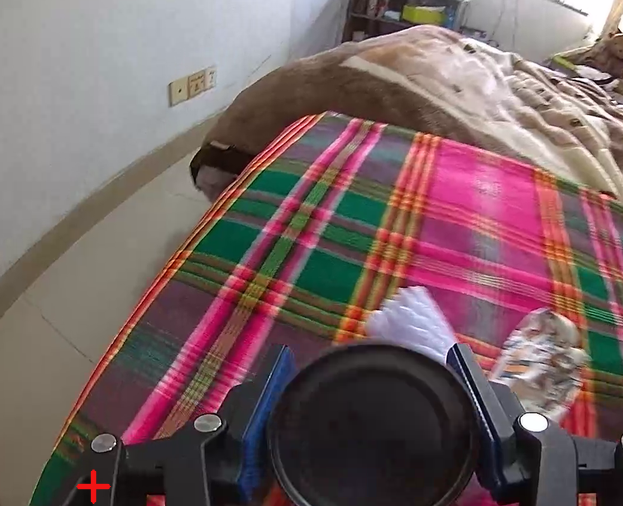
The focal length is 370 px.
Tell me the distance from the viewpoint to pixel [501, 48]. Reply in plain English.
I'd say 199.6 cm.
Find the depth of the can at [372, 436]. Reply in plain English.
Estimated at 8.7 cm.
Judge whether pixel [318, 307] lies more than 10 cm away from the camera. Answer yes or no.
yes
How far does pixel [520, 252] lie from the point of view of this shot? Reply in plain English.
Roughly 26.1 cm.
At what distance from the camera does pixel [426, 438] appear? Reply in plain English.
Depth: 8.4 cm.
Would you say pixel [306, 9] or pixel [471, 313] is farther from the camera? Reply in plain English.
Probably pixel [306, 9].
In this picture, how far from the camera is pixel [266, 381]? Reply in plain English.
I'd say 9.8 cm.
